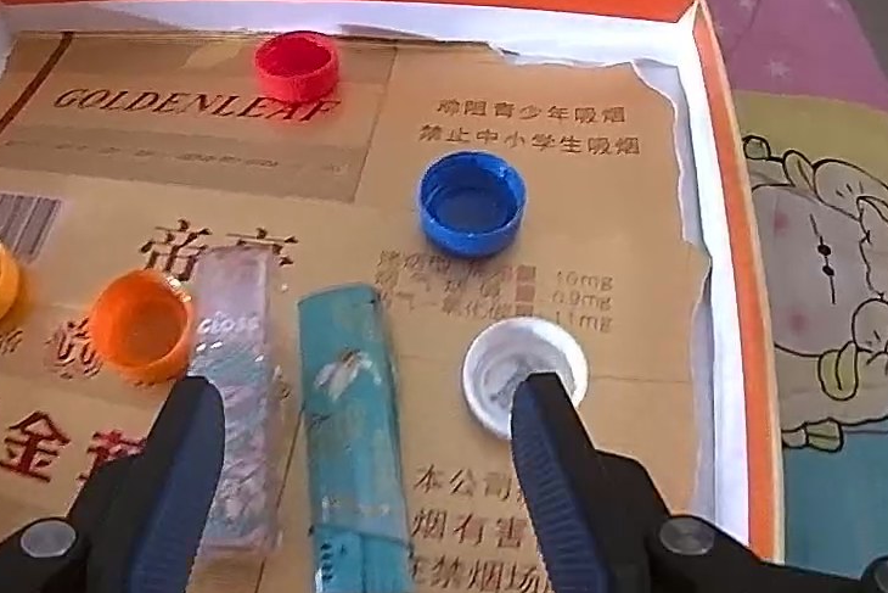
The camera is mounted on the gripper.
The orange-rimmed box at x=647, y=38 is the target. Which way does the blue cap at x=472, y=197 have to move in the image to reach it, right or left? Right
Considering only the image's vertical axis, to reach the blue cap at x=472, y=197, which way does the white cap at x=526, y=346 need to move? Up
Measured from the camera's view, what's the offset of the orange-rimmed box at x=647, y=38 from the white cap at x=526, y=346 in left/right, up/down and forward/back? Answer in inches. 2.4 in right / 3.8 in up / 2.8 in forward
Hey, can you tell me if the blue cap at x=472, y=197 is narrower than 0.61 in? No
